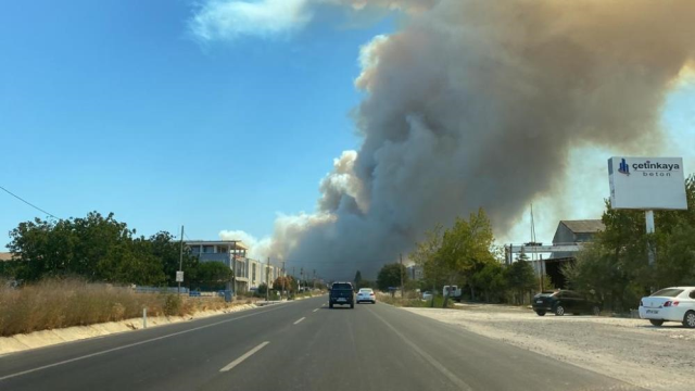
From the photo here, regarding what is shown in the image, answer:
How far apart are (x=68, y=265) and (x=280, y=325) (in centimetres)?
3010

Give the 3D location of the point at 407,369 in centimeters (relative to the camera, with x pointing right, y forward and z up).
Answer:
(113, 999, -326)

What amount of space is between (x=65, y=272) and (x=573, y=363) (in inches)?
1682

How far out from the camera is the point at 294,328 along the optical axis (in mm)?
19984

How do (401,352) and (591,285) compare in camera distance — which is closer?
(401,352)

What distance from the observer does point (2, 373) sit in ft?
34.1

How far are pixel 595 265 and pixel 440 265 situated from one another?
19079 millimetres

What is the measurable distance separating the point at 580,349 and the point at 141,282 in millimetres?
49916

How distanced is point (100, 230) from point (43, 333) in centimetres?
3048

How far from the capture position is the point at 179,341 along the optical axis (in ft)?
52.4

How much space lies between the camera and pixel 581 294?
37844 millimetres

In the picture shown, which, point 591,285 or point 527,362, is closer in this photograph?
point 527,362

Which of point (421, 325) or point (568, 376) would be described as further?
point (421, 325)

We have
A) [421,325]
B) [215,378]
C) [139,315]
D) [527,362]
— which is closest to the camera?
[215,378]

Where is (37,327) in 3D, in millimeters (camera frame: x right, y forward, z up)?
(-10495, 18109, -4466)

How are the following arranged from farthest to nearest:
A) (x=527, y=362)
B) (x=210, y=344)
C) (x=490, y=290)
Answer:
(x=490, y=290), (x=210, y=344), (x=527, y=362)

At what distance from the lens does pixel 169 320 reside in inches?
1176

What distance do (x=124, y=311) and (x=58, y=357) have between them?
1339 centimetres

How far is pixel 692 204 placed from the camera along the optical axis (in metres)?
38.7

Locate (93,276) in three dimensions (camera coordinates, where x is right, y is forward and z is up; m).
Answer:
(-21.15, 44.62, -6.75)

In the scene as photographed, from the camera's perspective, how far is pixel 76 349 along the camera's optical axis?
14938 mm

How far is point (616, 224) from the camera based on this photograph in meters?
38.4

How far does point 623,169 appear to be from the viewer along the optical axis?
3772 cm
